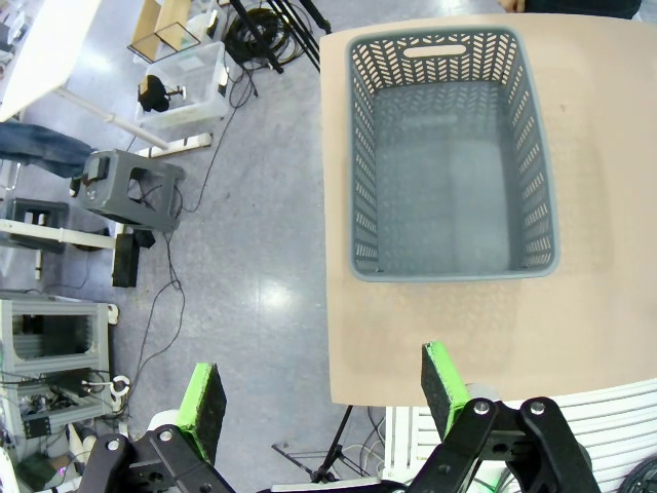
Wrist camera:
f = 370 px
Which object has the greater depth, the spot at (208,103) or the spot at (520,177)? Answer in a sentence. That's the spot at (208,103).
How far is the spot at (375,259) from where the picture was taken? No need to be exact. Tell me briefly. Somewhere near 19 in.
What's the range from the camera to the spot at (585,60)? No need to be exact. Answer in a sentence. The camera is 17 in from the spot at (585,60).
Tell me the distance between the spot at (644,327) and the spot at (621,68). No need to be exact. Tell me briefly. About 16 in apart.
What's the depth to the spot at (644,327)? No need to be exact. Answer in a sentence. The spot at (644,327) sits about 15 in away.
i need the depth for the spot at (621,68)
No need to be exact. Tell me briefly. Estimated at 16 in.
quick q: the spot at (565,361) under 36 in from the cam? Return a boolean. true
